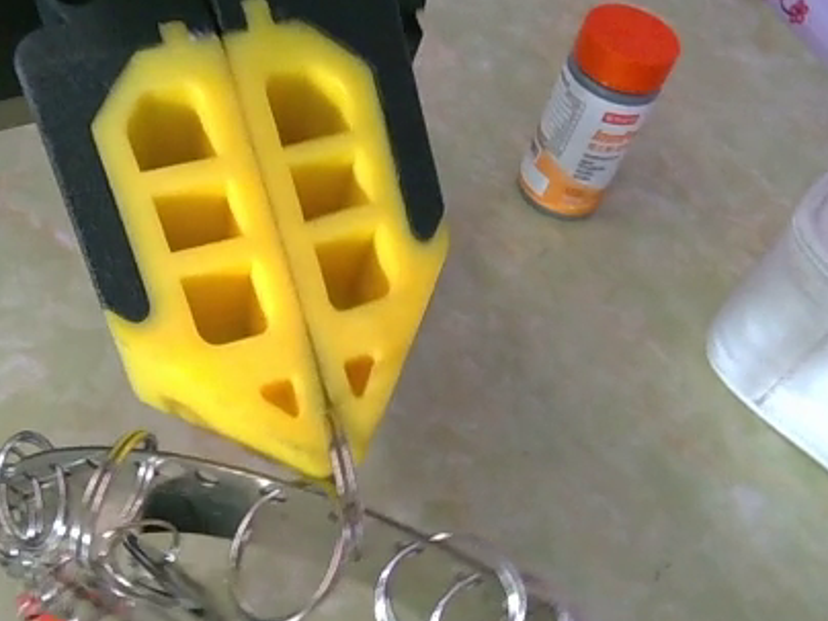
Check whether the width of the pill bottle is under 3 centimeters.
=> nope
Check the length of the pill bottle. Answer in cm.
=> Roughly 11.4 centimeters.
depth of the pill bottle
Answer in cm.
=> Maybe 39.5 centimeters.
